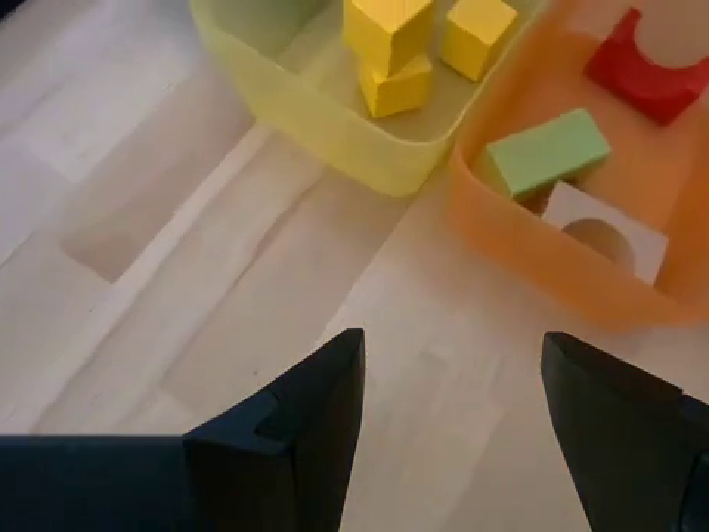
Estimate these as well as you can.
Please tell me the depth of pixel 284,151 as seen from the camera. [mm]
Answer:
259 mm.
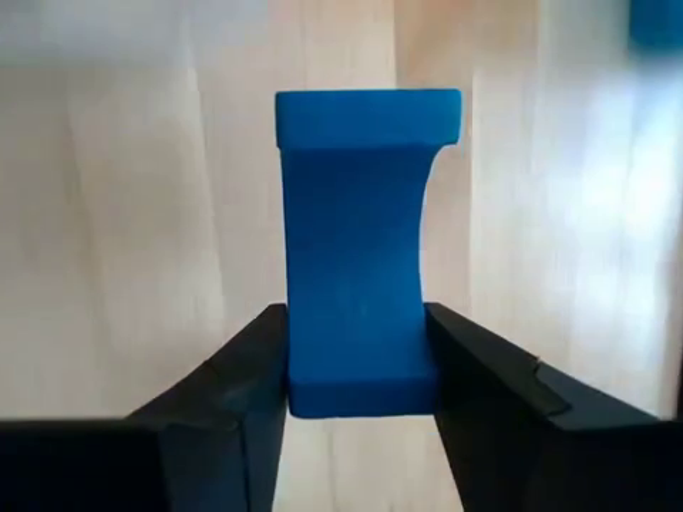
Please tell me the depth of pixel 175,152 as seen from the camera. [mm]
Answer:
175 mm.
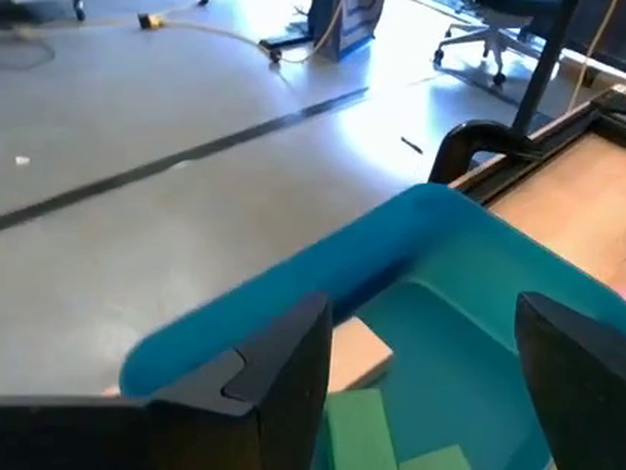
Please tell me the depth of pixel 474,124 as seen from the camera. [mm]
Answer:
380 mm.
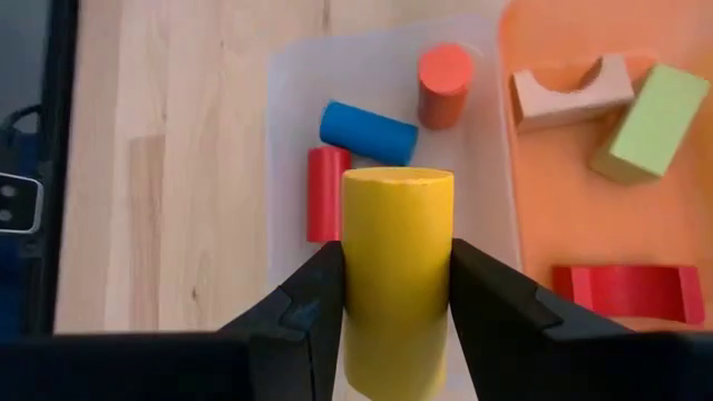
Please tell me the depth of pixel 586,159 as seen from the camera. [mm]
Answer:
228 mm.
